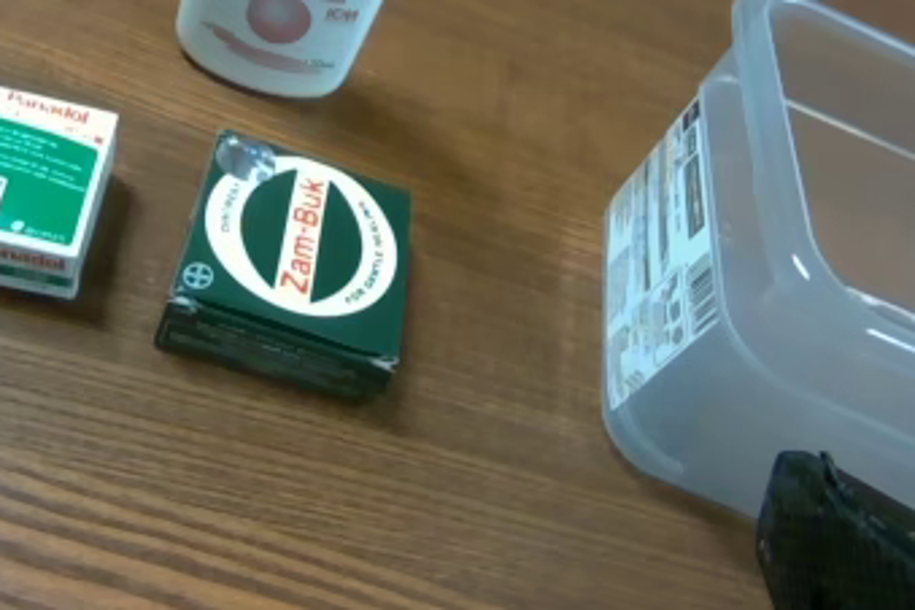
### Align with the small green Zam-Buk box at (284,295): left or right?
left

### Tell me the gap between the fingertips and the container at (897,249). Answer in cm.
approximately 31 cm

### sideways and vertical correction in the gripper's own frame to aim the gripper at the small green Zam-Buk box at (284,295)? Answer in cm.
1 cm to the left, 5 cm down

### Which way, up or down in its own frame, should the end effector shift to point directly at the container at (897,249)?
down

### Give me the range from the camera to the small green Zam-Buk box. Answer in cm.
approximately 23 cm

